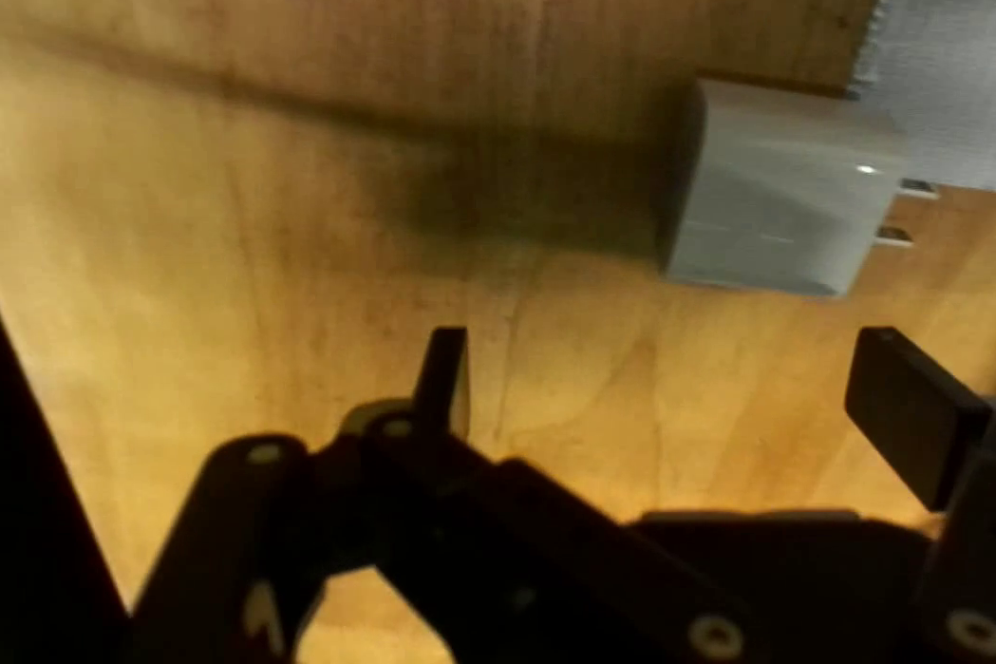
Input: How wide is the charging adapter near (779, 195) from the gripper's point of view? Answer in cm.
Output: Approx. 4.5 centimeters.
Input: i need the depth for the table near (172, 294)
Answer in cm.
Output: Approx. 20.3 centimeters.
Input: Find the distance between the charging adapter near (779, 195) and the camera. Answer in cm.
Output: Approx. 14.9 centimeters.
